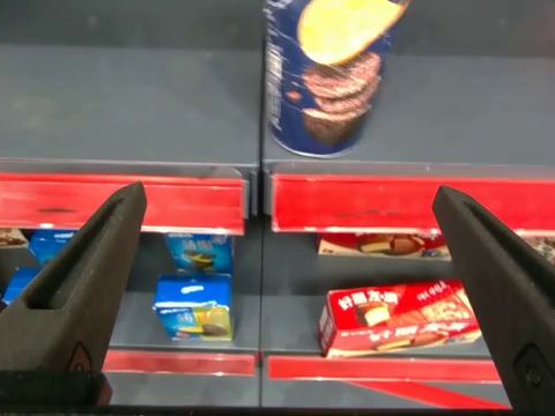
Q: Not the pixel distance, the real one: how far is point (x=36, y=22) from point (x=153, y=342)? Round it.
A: Around 18 in.
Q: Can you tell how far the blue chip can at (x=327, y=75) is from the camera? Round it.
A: Around 8 in.
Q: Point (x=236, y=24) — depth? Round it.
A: Around 14 in.
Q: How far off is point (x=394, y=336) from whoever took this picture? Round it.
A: Around 22 in.
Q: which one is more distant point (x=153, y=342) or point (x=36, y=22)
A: Point (x=153, y=342).
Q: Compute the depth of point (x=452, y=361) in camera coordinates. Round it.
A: Around 24 in.
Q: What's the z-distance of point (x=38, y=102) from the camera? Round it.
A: Around 11 in.
